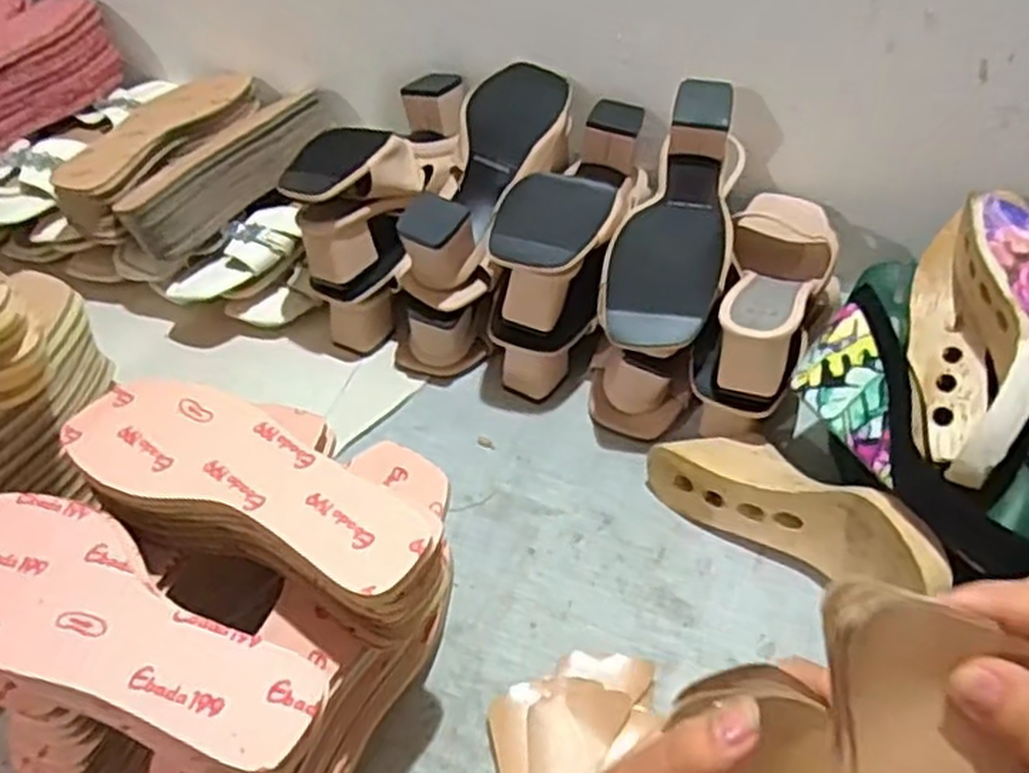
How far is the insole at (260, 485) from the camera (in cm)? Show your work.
Endpoints: (80, 411), (424, 551)
Physical size ≈ 21.2 cm
Size in the image = √((424 − 80)² + (551 − 411)²) = 371 px
Focal length ≈ 860 px
Depth = focal length × physical size / size in the image = 860 × 21.2 / 371 = 49.1 cm
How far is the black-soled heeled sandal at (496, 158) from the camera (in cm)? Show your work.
Endpoints: (552, 71), (420, 301)
Physical size ≈ 23.3 cm
Size in the image = √((552 − 420)² + (301 − 71)²) = 265 px
Depth = focal length × physical size / size in the image = 860 × 23.3 / 265 = 75.6 cm
